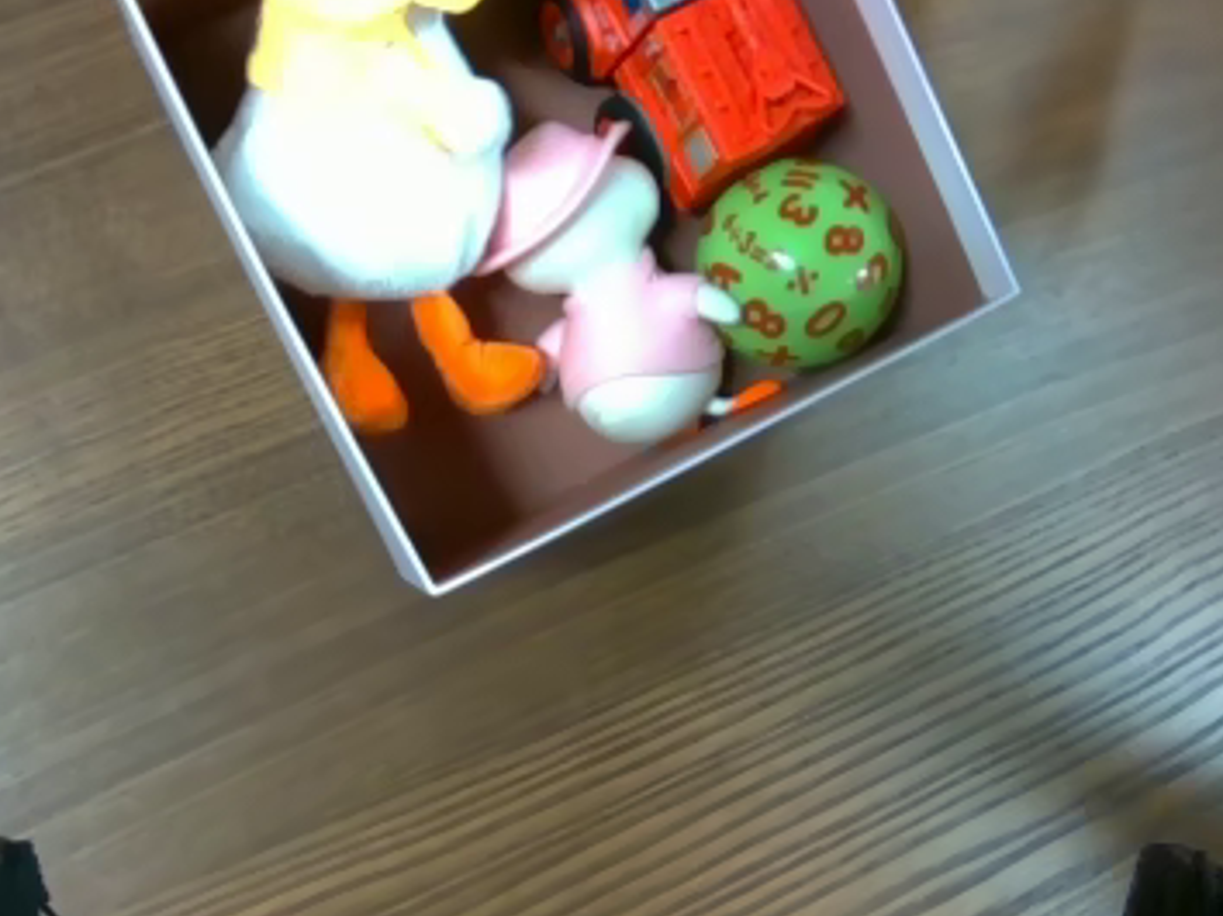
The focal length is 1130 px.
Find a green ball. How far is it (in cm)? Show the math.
Position in the image: (799, 254)
Opposite edges: (733, 293), (895, 224)
Size in the image = √((895 − 733)² + (293 − 224)²) = 176 px
Actual size ≈ 5.2 cm
Distance = focal length × actual size / size in the image = 1130 × 5.2 / 176 = 33.4 cm
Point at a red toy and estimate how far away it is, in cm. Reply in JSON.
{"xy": [675, 19], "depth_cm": 32.0}
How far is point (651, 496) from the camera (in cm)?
38.8
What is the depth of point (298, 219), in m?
0.296
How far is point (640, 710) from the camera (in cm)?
38.4
